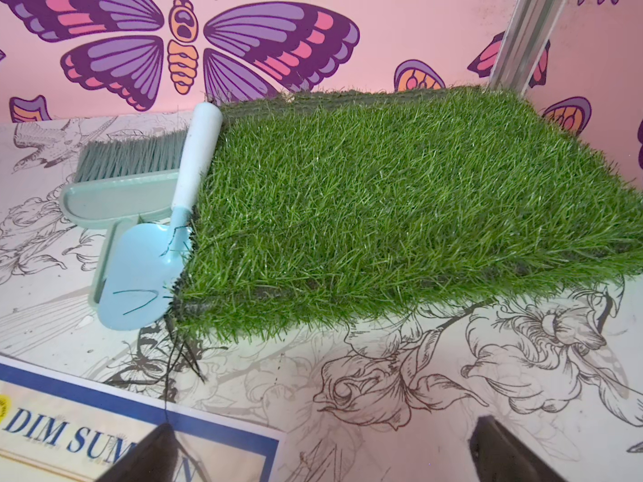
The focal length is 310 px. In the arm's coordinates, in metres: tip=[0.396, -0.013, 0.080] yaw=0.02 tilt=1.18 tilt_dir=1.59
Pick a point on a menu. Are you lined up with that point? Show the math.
Menu: pixel (12, 432)
Going straight down, the gripper lands at: (330, 479)
Error right in the picture: about -0.168 m
Error up in the picture: about 0.019 m
Picture right, in the arm's axes = (cos(yaw), sin(yaw)) = (cos(0.02), sin(0.02)) = (1.000, 0.020)
Picture up, in the arm's axes = (-sin(yaw), cos(yaw)) = (-0.020, 1.000)
Move = error right * picture right + error up * picture up = -0.168 * (1.000, 0.020) + 0.019 * (-0.020, 1.000) = (-0.168, 0.016) m
Goal = tip + move = (0.396, -0.013) + (-0.168, 0.016) = (0.228, 0.003) m
Length of the move = sqrt((-0.168)^2 + 0.016^2) = 0.169 m
Lined up (within 0.02 m)? 0.169 >= 0.02, so no
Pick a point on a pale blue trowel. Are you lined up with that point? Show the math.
Pale blue trowel: pixel (151, 251)
Going straight down, the gripper lands at: (330, 479)
Error right in the picture: about -0.129 m
Error up in the picture: about 0.129 m
Picture right, in the arm's axes = (cos(yaw), sin(yaw)) = (cos(0.02), sin(0.02)) = (1.000, 0.020)
Picture up, in the arm's axes = (-sin(yaw), cos(yaw)) = (-0.020, 1.000)
Move = error right * picture right + error up * picture up = -0.129 * (1.000, 0.020) + 0.129 * (-0.020, 1.000) = (-0.132, 0.126) m
Goal = tip + move = (0.396, -0.013) + (-0.132, 0.126) = (0.264, 0.113) m
Length of the move = sqrt((-0.132)^2 + 0.126^2) = 0.182 m
Lined up (within 0.02 m)? 0.182 >= 0.02, so no
